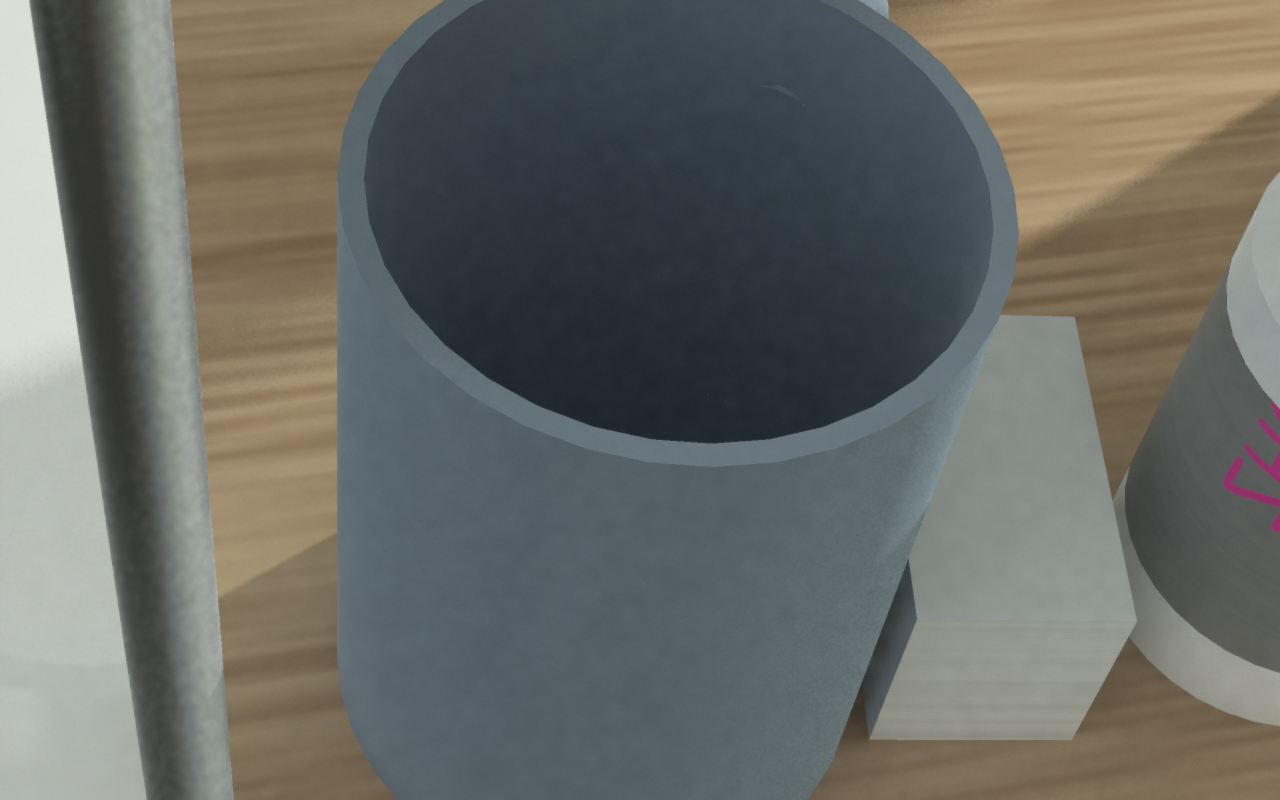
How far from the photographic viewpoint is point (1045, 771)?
1.150 feet

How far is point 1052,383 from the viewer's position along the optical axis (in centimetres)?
34.9

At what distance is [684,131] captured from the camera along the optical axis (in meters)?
0.314

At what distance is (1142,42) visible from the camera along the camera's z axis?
44.7 centimetres

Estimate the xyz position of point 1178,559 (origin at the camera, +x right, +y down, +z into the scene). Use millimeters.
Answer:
(81, 24, 346)

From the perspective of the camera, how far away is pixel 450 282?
32.3 centimetres

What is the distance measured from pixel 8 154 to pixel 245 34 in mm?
356

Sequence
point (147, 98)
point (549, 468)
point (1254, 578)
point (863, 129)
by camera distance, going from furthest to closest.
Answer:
point (1254, 578)
point (863, 129)
point (549, 468)
point (147, 98)

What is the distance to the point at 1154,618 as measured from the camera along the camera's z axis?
1.174 ft

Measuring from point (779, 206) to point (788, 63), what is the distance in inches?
1.04

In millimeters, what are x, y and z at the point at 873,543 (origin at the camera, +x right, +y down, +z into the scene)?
(28, 17, 275)

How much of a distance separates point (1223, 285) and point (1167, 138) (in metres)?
0.113

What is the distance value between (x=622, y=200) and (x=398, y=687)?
7.5 centimetres

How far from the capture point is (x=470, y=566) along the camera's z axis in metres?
0.273

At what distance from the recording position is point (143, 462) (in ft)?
0.636

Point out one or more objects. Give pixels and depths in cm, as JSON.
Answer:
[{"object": "mug", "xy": [654, 305], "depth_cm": 34.4}]

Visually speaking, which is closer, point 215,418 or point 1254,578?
point 1254,578

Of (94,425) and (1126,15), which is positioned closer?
(94,425)
